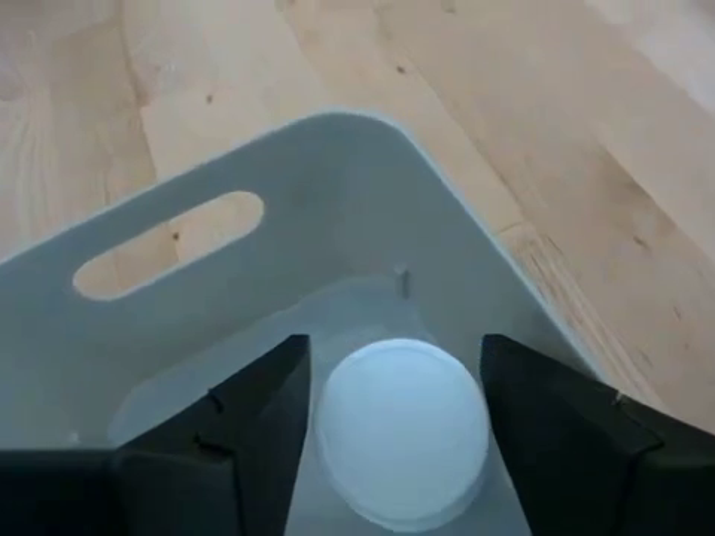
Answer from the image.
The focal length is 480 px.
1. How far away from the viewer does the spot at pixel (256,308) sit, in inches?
Its depth is about 7.1 in.
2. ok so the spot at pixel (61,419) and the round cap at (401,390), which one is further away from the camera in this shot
The spot at pixel (61,419).
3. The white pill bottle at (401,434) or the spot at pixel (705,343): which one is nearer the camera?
The white pill bottle at (401,434) is in front.
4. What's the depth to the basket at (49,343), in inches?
Somewhere near 5.5 in.
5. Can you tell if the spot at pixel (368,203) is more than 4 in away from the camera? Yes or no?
Yes
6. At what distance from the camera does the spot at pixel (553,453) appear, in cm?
It's about 7.6 cm away.
